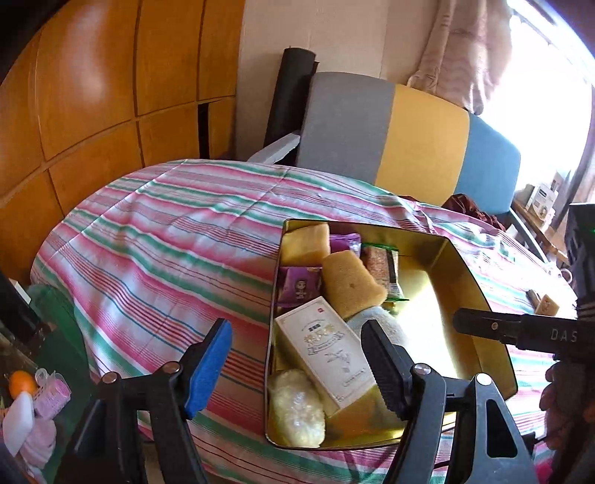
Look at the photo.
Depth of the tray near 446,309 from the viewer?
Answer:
27.8 cm, roughly.
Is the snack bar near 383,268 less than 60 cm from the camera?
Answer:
Yes
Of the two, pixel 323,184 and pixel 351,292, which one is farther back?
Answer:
My answer is pixel 323,184.
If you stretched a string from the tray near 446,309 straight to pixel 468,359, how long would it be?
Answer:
Somewhere around 8.5 cm.
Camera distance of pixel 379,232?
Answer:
Roughly 32.9 cm.
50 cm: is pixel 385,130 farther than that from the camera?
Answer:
Yes
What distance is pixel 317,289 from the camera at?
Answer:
Maybe 25.3 cm.
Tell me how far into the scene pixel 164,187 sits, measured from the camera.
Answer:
I'd say 47.2 cm.
